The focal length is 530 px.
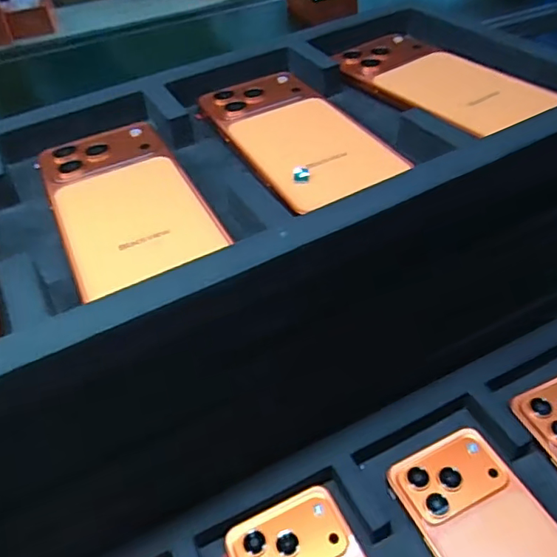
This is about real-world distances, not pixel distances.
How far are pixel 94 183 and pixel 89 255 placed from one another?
0.062 metres

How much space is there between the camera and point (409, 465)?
1.182 ft

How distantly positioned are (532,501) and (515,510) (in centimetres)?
1.4

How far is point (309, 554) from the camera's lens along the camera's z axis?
0.329 meters

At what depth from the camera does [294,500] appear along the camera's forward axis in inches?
13.96

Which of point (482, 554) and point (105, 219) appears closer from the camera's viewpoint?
point (105, 219)

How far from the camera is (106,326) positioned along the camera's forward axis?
211 mm

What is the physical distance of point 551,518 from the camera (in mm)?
331

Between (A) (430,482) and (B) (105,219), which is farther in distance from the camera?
(A) (430,482)

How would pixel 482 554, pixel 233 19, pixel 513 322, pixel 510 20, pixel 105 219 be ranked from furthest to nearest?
pixel 233 19 > pixel 510 20 > pixel 513 322 > pixel 482 554 > pixel 105 219

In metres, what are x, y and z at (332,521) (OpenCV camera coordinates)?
(0.035, 0.158, 0.343)

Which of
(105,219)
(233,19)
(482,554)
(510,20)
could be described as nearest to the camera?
(105,219)

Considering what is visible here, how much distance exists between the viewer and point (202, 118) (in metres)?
0.374

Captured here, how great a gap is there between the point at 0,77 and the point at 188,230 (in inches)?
55.74

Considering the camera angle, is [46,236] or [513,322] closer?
[46,236]

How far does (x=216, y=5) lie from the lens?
127.8 cm

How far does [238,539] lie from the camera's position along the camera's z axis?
0.338 meters

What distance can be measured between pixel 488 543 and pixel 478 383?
111mm

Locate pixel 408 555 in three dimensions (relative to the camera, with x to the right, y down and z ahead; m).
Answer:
(0.081, 0.173, 0.329)

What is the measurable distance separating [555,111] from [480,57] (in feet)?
0.386

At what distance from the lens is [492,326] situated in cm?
41.3

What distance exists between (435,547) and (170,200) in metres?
0.265

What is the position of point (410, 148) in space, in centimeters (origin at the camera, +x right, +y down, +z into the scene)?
(7.8, -7.7, 31.3)
